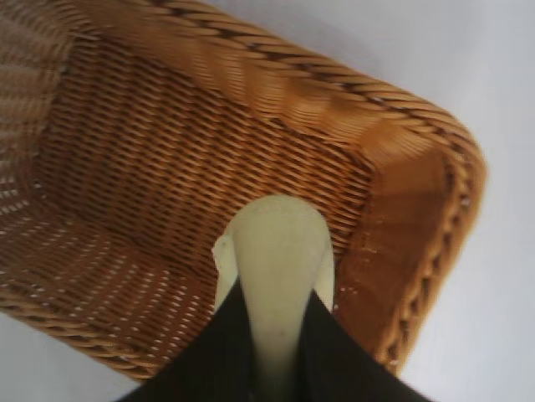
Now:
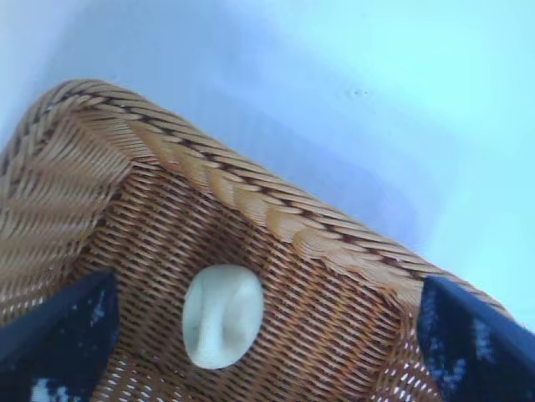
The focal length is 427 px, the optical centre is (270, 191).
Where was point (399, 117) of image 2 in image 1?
out of view
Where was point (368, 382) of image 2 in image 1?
[341, 243]
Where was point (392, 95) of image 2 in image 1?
out of view
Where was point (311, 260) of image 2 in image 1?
[270, 121]
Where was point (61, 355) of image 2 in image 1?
on the gripper
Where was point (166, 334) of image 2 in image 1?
[135, 208]
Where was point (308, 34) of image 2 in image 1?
out of view
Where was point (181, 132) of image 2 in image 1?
out of view
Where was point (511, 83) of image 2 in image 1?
out of view
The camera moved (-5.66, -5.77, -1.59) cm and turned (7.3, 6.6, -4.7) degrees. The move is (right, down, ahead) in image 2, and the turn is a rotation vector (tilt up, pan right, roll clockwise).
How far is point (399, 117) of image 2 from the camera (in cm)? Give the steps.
Same point in image 1: out of view, so can't triangulate
Estimated depth ≈ 29.6 cm
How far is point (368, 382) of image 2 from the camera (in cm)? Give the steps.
Same point in image 1: (341, 243)
Lens distortion: small
Without the rotation = (341, 243) rotated by (-7.3, -6.6, 4.7) degrees = (286, 302)
Parallax in x = 286 - 368 = -82 px
Pixels from centre = 286 - 270 = 16 px
Depth = (focal length × move right - pixels from centre × move ahead) / parallax = (427 × (-5.66) - 16 × (-1.59)) / (-82) = (-2416.82 - (-25.44)) / (-82) = -2391.38 / (-82) = 29.2 cm
